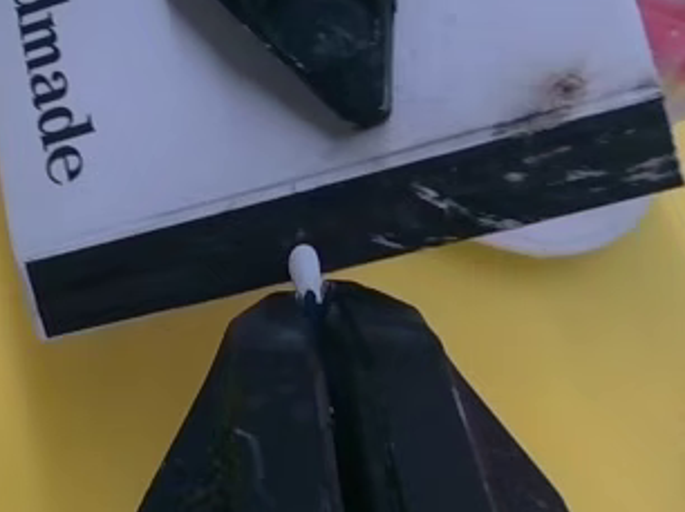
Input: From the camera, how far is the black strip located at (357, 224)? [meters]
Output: 0.110
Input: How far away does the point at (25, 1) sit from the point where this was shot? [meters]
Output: 0.117
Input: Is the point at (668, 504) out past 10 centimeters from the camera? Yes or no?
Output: yes
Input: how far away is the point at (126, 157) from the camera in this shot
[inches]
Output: 4.5
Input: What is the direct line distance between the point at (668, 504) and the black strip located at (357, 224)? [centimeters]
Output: 15.5
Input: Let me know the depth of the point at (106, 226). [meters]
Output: 0.114
